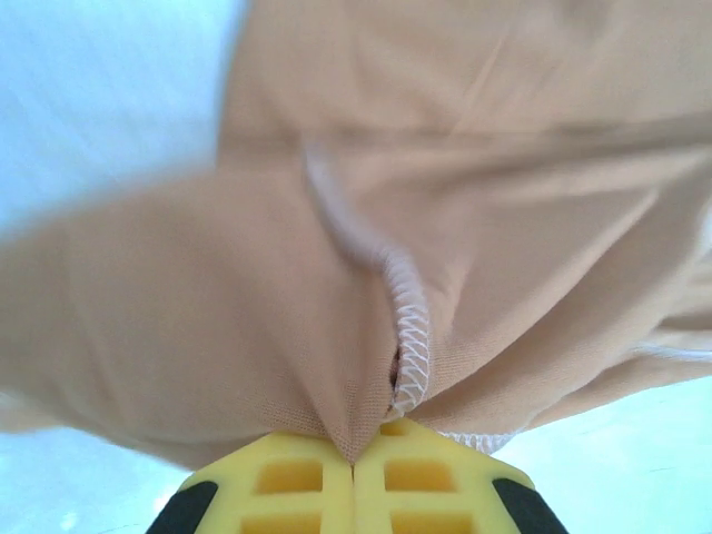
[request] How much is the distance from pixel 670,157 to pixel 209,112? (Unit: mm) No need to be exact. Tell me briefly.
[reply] Just about 190 mm.
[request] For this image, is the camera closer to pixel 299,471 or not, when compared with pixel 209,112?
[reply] Yes
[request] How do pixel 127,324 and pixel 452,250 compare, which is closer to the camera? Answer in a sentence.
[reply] Pixel 127,324 is closer to the camera.
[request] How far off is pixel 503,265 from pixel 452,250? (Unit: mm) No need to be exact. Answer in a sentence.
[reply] I'd say 21 mm.
